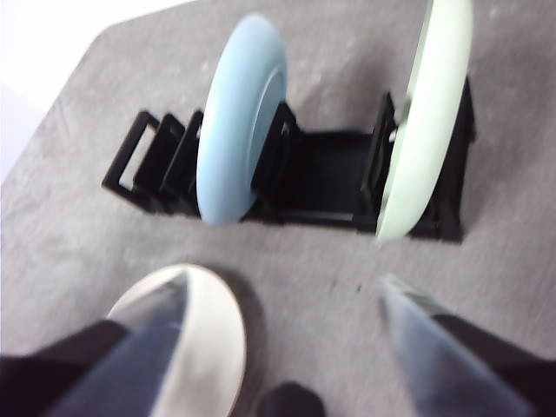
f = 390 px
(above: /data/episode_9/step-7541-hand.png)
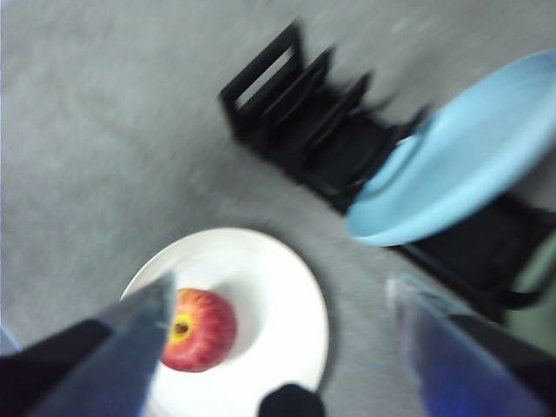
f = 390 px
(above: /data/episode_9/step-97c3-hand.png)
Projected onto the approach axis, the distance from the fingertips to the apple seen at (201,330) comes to 0.143 m.
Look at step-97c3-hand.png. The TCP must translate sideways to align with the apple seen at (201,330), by 0.067 m to the left.
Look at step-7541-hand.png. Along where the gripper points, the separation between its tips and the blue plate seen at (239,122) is 0.178 m.
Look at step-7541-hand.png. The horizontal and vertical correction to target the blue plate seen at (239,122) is 0.033 m to the left and 0.026 m up.
